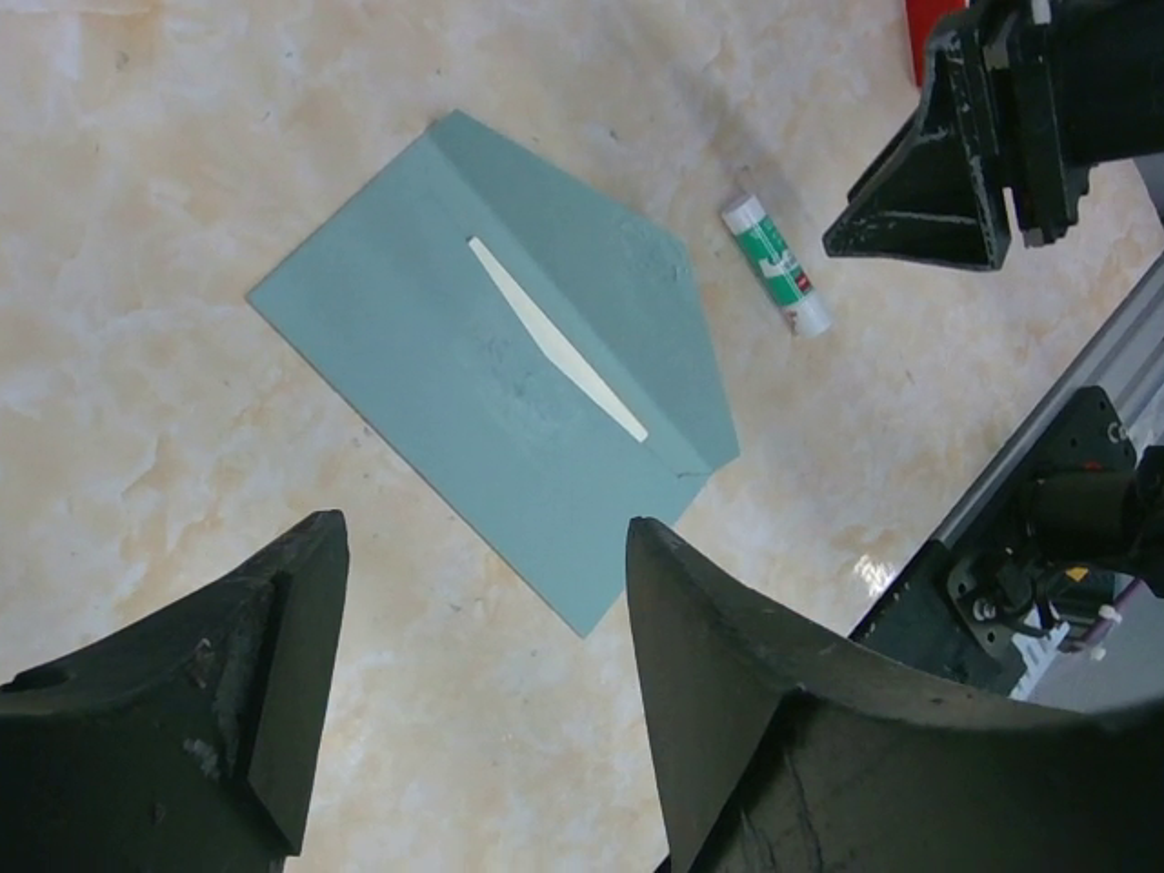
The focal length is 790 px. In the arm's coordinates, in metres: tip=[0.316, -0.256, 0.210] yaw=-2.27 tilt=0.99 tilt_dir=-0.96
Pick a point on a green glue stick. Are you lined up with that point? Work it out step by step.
Green glue stick: at (775, 264)
Spot straight below the gripper: (306, 514)
Offset right in the image ≈ 0.236 m
Offset up in the image ≈ 0.128 m
Image right, in the arm's axes = (cos(yaw), sin(yaw)) = (cos(-2.27), sin(-2.27)) = (-0.644, -0.765)
Image up, in the arm's axes = (-sin(yaw), cos(yaw)) = (0.765, -0.644)
Move = offset right × image right + offset up × image up = 0.236 × (-0.644, -0.765) + 0.128 × (0.765, -0.644) = (-0.054, -0.263) m
New position = tip + move = (0.316, -0.256) + (-0.054, -0.263) = (0.262, -0.519) m
Distance to move = √((-0.054)² + (-0.263)²) = 0.268 m
Lined up (within 0.02 m)? 0.268 ≥ 0.02, so no
